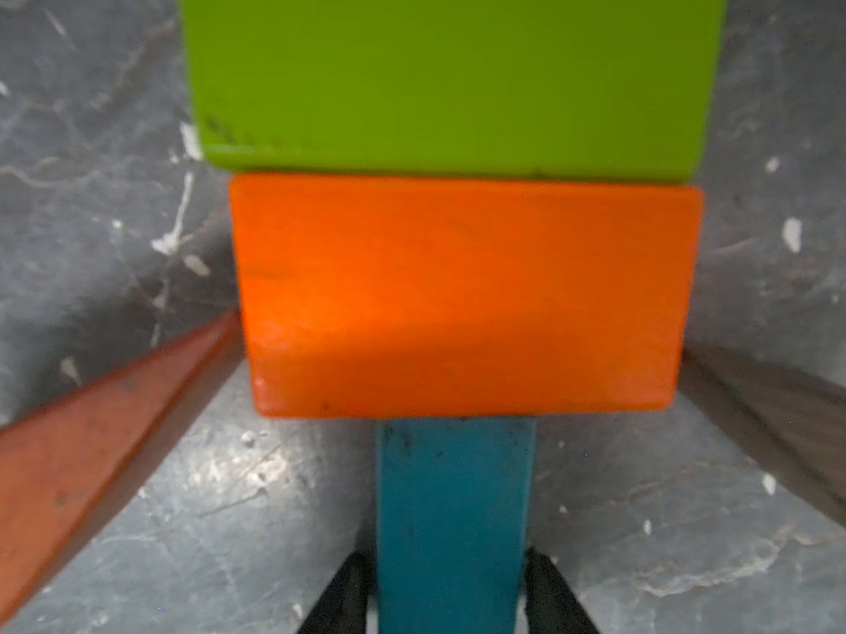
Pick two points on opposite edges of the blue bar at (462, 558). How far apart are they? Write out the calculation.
Physical size ~ 3.0 cm
Edge pixels: (377, 558), (522, 559)
Apparent size = sqrt((522 - 377)**2 + (559 - 558)**2) = 145 px
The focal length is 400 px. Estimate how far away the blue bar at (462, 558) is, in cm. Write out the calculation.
Distance = focal length * physical size / apparent size = 400 * 3.0 / 145 = 8.3 cm
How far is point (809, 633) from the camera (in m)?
0.115
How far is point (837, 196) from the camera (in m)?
0.084
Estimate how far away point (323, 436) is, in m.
0.086
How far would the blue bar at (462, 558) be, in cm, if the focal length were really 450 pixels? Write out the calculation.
Distance = focal length * physical size / apparent size = 450 * 3.0 / 145 = 9.3 cm
